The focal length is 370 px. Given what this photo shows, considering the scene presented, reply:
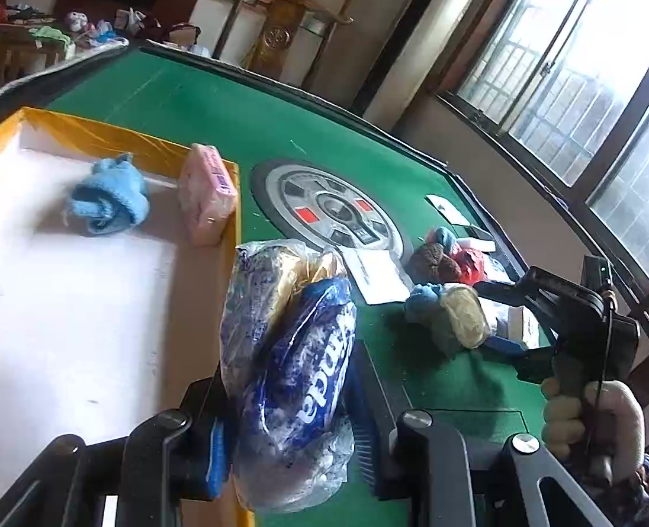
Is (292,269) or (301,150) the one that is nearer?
(292,269)

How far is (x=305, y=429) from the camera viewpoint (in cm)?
8.8

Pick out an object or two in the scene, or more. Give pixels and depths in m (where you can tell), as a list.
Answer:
- blue-and-white plastic packet (288, 371): 0.090 m
- round control panel (329, 214): 0.431 m
- yellow-rimmed white tray (211, 334)
- pink packet (209, 198): 0.259 m

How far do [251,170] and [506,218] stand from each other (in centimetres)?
138.8

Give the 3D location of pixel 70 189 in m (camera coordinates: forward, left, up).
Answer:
(0.246, 0.209, 0.061)

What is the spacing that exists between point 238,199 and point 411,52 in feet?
6.92

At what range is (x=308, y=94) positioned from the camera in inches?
30.37

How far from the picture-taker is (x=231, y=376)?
0.09m

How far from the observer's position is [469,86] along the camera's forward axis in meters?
2.09

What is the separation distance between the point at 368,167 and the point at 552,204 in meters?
1.04

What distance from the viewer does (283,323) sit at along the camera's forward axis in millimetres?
98

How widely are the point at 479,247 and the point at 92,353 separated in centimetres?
46.8

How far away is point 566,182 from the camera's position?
1.37m

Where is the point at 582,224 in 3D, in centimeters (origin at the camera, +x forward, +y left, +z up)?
(117.6, -102.3, 14.5)

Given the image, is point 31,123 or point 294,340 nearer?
point 294,340

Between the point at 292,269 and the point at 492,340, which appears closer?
the point at 292,269

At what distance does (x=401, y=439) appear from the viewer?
0.256 ft

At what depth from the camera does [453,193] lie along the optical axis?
0.80 metres
